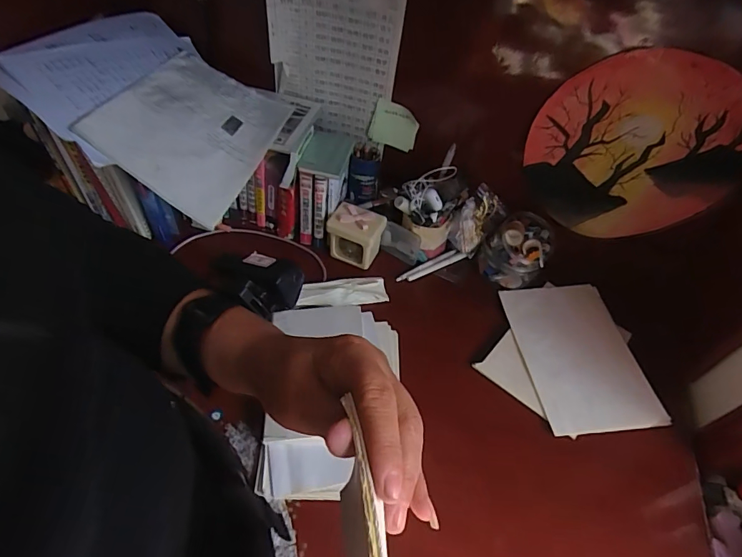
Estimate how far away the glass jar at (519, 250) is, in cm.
82.3
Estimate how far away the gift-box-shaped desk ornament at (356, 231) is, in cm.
83.2
